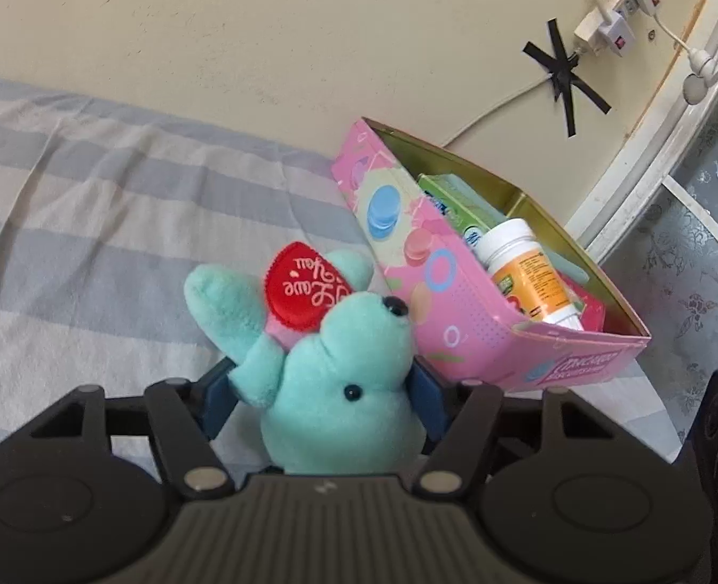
Question: How far from the camera would you say the point at (x=96, y=415) is (mm)?
Answer: Roughly 74 millimetres.

Question: How far from the camera would you say the point at (x=453, y=525) is (mm)?
Answer: Roughly 52 millimetres.

Question: How far from the camera would you say the point at (x=267, y=149) is (mm)?
Answer: Roughly 394 millimetres.

